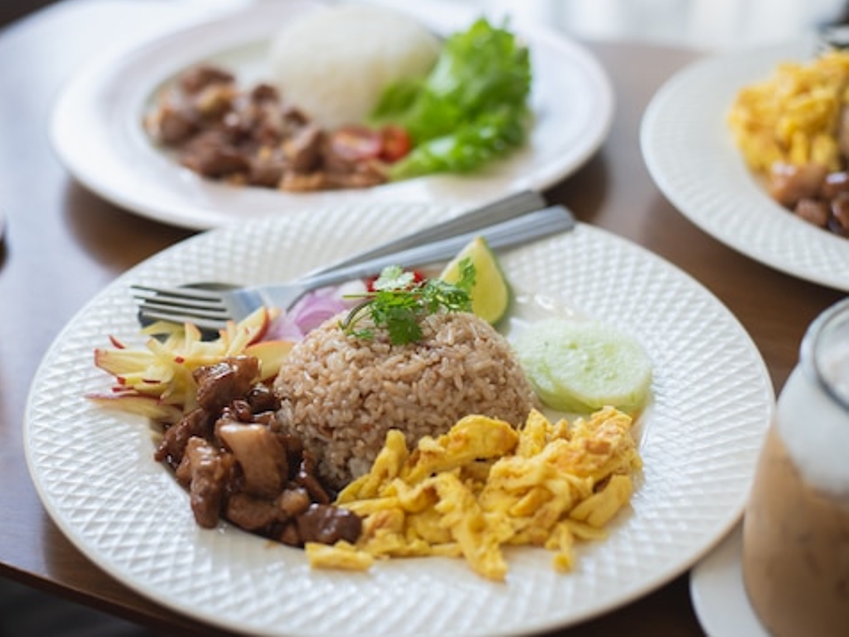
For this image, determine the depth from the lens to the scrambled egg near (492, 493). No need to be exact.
That's 65 centimetres.
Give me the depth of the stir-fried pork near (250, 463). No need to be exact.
The stir-fried pork near (250, 463) sits about 67 centimetres away.
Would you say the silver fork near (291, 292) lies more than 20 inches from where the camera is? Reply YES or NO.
YES
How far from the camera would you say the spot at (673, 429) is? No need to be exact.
Estimated at 69 centimetres.
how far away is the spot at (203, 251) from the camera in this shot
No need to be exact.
Approximately 82 centimetres.
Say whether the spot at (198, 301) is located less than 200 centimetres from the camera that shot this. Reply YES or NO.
YES
